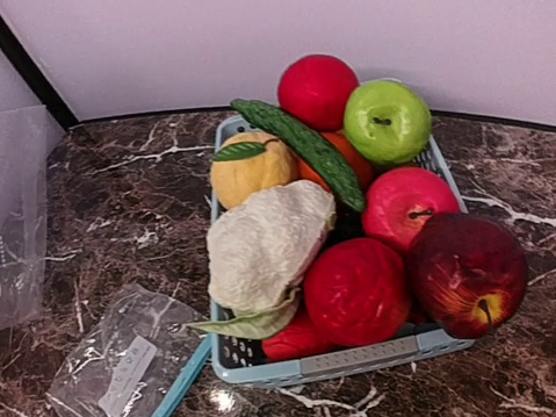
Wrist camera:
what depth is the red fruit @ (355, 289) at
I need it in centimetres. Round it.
approx. 24 cm
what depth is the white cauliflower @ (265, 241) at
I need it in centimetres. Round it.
approx. 25 cm
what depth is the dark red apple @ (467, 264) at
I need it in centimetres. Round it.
approx. 20 cm
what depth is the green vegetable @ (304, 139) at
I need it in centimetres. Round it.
approx. 32 cm
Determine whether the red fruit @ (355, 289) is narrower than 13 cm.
yes
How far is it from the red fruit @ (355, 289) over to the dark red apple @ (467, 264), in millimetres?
approx. 70 mm
